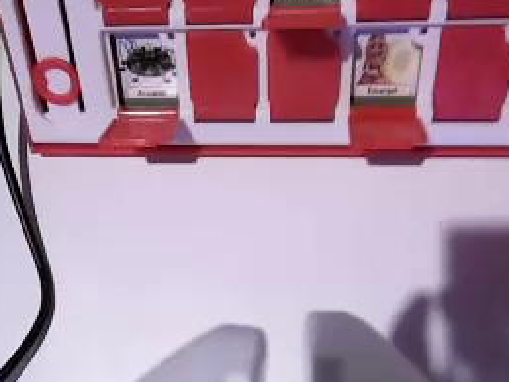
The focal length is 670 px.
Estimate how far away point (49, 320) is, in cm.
28.8
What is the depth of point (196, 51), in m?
0.26
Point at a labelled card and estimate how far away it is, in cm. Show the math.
Pixel: (386, 59)
Opposite edges: (387, 34), (387, 102)
Apparent size = 102 - 34 = 68 px
Real size ≈ 2.6 cm
Distance = focal length * real size / apparent size = 670 * 2.6 / 68 = 25.6 cm
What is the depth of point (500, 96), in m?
0.26
